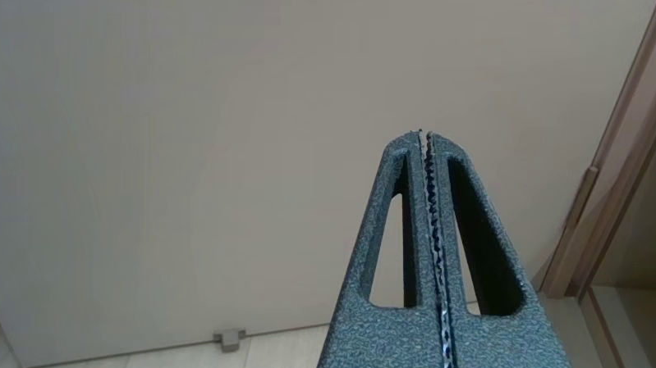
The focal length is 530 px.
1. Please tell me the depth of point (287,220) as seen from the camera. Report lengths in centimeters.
76 cm.
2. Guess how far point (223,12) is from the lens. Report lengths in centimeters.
57 cm.
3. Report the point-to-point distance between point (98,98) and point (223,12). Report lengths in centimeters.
17 cm.
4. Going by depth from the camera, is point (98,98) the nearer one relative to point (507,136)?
Yes.
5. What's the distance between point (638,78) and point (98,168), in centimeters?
71 cm.
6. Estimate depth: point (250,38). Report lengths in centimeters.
59 cm.
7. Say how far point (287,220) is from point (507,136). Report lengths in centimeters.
34 cm.
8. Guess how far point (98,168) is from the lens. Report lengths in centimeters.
66 cm.
